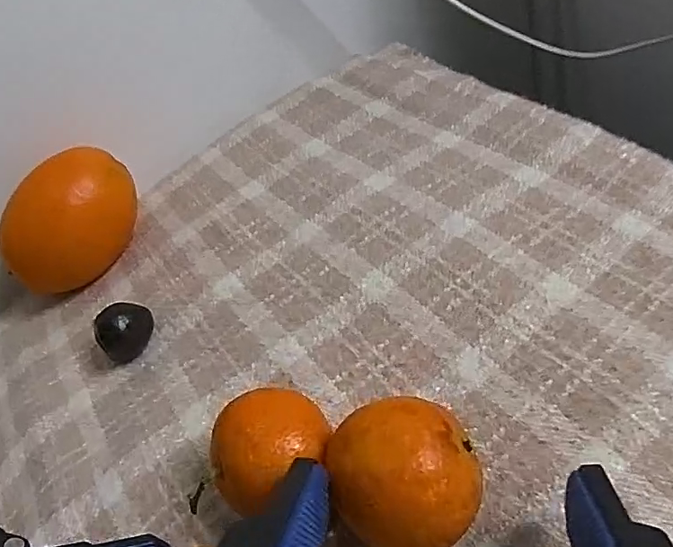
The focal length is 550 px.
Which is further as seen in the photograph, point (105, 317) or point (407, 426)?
point (105, 317)

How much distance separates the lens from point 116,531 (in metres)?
0.155

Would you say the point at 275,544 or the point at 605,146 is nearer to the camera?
the point at 275,544

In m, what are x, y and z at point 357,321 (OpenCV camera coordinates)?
(0.007, 0.016, 0.183)

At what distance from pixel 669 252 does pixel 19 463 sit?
0.842 ft

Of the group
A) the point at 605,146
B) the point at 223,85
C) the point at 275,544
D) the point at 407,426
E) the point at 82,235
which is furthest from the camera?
the point at 223,85

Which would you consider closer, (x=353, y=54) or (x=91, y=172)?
(x=91, y=172)

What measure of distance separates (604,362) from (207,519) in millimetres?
125

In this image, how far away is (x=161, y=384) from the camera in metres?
0.194

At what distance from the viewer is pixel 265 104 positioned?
1.047ft

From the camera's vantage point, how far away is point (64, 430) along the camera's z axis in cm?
19.3

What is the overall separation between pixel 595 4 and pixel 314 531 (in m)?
0.373

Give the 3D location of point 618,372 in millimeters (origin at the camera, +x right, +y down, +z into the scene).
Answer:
(78, 27, 137)

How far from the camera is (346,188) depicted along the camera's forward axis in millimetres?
235

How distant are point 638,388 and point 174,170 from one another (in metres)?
0.262

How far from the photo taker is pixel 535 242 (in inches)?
7.13

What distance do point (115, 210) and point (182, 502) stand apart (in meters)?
0.145

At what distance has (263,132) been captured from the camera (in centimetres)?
29.3

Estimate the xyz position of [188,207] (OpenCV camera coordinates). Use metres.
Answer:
(-0.075, -0.034, 0.270)

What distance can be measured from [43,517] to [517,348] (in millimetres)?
175

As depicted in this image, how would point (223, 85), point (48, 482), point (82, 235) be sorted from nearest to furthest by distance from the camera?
point (48, 482), point (82, 235), point (223, 85)

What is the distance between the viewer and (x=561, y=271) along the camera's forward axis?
0.169 metres

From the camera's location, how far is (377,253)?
20.1 cm
